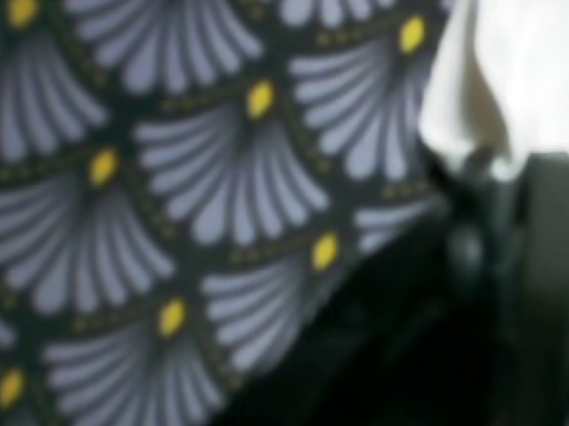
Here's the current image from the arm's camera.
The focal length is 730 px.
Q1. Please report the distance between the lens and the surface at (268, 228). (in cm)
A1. 12.9 centimetres, roughly.

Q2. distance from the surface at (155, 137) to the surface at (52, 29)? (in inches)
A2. They're about 0.9 inches apart.

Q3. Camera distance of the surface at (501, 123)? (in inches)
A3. I'd say 4.4 inches.

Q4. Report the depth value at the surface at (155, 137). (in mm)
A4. It's about 133 millimetres away.

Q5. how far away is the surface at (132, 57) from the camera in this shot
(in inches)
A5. 5.2 inches, roughly.

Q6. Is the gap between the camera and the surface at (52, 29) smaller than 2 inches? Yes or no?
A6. no

